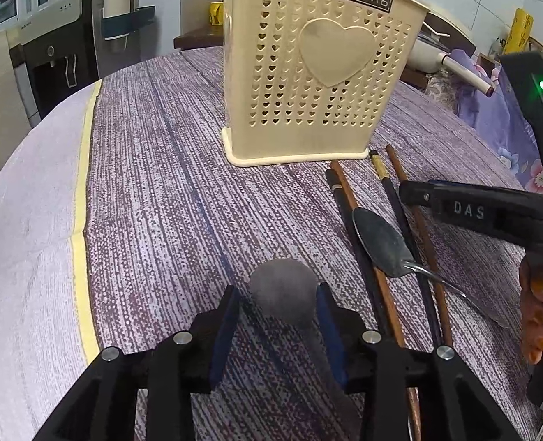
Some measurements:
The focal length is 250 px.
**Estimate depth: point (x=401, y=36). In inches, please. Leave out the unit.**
4.9

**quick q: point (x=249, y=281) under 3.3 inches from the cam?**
No.

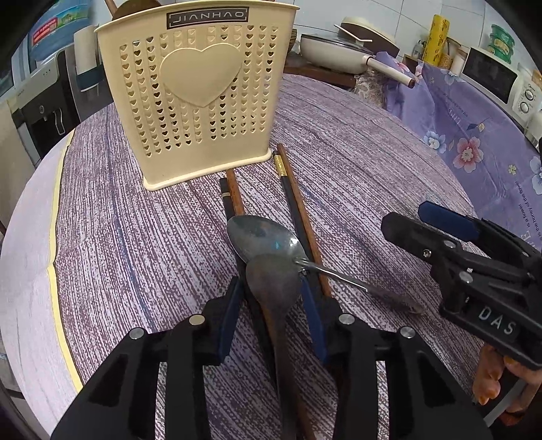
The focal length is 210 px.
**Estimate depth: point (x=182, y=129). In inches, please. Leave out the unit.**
5.5

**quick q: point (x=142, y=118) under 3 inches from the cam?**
No.

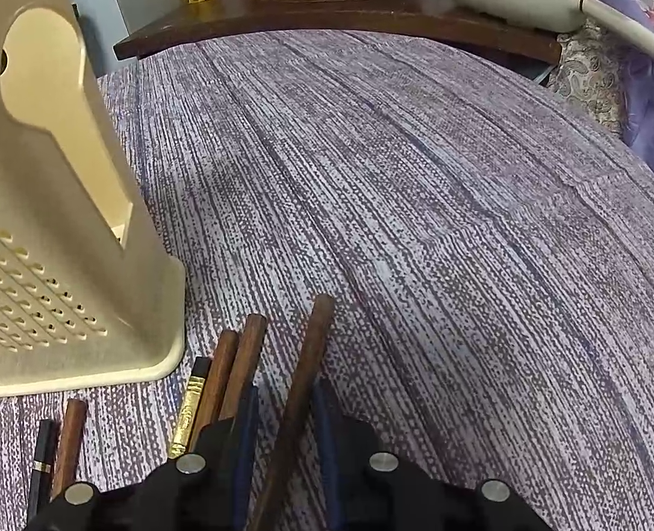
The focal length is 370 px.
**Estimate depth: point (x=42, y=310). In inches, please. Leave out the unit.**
3.5

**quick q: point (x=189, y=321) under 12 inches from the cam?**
Yes.

